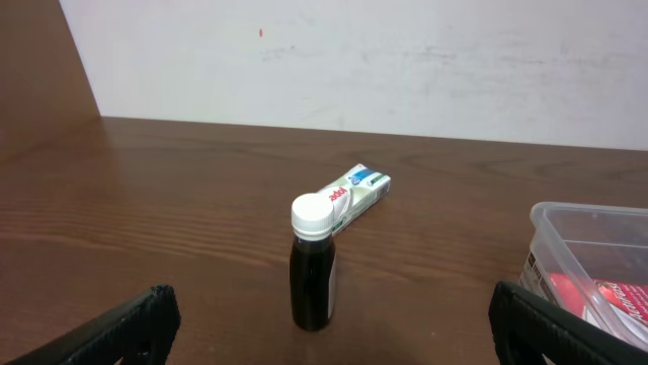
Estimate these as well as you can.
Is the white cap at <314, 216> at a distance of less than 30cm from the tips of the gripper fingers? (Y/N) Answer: Y.
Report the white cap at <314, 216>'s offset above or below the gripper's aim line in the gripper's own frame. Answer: 4.8cm down.
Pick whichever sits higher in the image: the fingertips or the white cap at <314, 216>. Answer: The white cap at <314, 216>.
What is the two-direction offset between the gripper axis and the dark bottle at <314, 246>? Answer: 0.8cm to the left; 7.1cm down.
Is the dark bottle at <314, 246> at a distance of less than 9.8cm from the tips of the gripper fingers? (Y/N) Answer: N.
